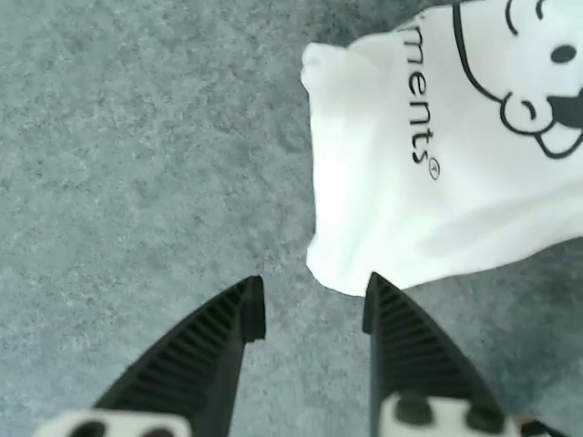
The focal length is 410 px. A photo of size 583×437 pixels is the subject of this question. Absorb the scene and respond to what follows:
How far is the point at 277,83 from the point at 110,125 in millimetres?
111

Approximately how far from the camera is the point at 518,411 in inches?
9.77

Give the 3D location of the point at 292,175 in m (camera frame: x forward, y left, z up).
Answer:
(0.248, -0.002, 0.027)

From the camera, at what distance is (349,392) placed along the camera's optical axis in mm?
263

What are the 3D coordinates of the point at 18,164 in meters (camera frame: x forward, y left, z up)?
(0.278, 0.183, 0.037)

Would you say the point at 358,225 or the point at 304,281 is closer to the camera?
the point at 358,225

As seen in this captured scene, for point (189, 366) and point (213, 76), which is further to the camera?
point (213, 76)

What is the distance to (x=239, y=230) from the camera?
0.259 meters

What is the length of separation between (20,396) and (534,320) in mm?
359

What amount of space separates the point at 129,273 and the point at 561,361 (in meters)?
0.273

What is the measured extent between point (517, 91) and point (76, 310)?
306 millimetres

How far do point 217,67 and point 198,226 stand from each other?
9.8 cm

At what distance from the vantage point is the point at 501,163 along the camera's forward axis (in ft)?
0.710

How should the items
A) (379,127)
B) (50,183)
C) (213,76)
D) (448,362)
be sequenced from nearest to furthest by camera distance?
1. (448,362)
2. (379,127)
3. (213,76)
4. (50,183)

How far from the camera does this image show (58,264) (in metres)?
0.284

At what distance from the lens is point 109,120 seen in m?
0.263

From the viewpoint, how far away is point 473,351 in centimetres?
24.7

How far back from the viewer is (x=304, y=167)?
0.246 metres

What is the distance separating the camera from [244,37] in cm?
24.2

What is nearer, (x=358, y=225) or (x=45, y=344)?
(x=358, y=225)

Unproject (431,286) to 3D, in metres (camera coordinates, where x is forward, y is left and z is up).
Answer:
(0.245, -0.084, -0.040)

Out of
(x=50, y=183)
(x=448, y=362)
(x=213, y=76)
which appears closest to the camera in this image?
(x=448, y=362)

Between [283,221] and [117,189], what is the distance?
0.111 m
